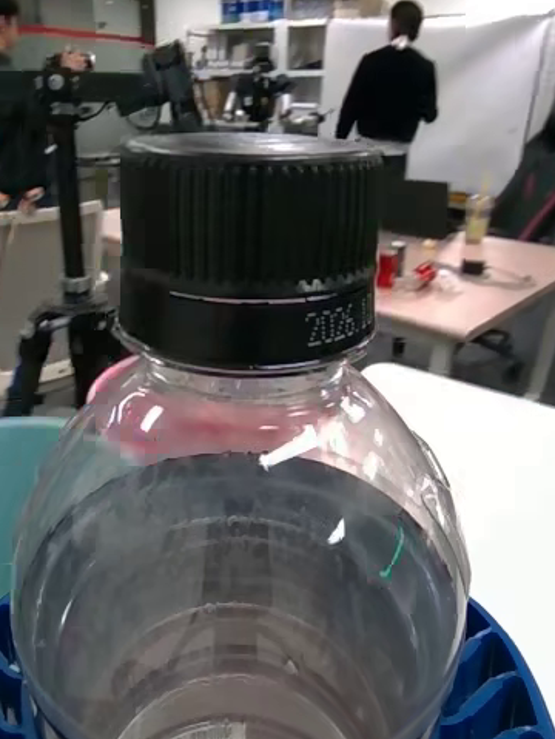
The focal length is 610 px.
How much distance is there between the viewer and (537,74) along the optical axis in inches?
214.85

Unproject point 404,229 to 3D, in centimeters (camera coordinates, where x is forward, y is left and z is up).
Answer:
(235.8, -48.6, 54.0)

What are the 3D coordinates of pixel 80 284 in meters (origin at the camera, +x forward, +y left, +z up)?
(0.861, 0.285, 0.123)

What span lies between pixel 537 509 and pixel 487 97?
5.893m

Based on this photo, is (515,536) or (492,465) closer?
(515,536)

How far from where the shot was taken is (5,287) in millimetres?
1775

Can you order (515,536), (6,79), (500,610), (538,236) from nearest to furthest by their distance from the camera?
(500,610), (515,536), (6,79), (538,236)

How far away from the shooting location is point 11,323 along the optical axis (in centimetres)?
183.5

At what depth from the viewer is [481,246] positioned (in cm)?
227.8

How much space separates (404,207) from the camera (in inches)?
91.47

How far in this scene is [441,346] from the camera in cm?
149.5

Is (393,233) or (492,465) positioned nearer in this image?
(492,465)

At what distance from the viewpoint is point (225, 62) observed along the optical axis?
6723 mm

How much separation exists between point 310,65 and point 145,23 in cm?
206.9

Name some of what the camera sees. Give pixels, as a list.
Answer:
- bottle [245, 554]

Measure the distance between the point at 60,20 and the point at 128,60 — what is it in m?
0.809

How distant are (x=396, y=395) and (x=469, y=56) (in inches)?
227.97

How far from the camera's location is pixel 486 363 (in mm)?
3206
